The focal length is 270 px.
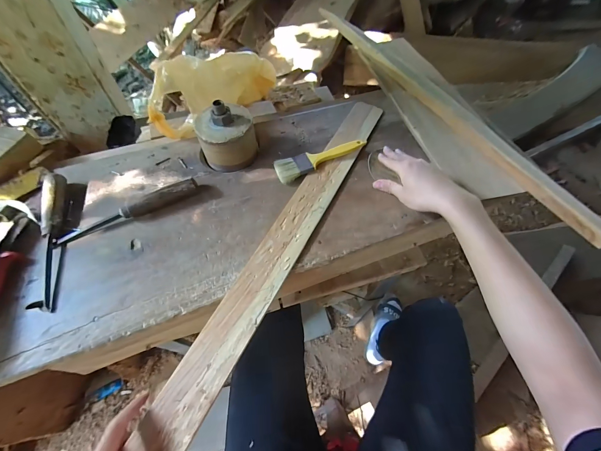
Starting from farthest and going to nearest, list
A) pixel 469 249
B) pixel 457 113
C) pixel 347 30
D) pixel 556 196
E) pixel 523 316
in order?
1. pixel 347 30
2. pixel 457 113
3. pixel 556 196
4. pixel 469 249
5. pixel 523 316

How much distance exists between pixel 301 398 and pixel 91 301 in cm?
40.5

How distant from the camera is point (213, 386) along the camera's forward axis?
1.086ft

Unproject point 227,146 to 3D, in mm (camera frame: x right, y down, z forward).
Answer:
(-123, -133, 457)

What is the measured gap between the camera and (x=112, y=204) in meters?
0.47

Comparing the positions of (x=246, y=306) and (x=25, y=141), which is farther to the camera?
(x=25, y=141)

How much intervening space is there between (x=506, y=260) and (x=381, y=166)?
250mm

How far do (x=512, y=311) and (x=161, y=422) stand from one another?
439 mm

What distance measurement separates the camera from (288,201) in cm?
46.8

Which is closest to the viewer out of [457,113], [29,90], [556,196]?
[556,196]

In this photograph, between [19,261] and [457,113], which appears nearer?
[19,261]

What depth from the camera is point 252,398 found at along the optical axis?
0.47 meters

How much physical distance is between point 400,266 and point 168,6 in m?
2.02

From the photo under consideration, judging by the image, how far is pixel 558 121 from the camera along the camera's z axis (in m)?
1.56

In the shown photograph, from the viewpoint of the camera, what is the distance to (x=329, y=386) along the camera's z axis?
3.224ft

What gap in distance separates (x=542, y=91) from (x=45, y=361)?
2.27m

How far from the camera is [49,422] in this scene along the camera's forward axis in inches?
35.05

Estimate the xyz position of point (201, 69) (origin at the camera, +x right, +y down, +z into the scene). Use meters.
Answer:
(-0.188, -0.296, 0.512)

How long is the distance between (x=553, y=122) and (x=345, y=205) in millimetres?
1865

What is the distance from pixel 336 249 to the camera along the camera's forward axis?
0.43m

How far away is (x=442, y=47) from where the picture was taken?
2.09 metres

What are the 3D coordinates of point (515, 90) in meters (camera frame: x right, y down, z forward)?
(1.325, -0.833, 1.663)

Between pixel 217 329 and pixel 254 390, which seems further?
pixel 254 390
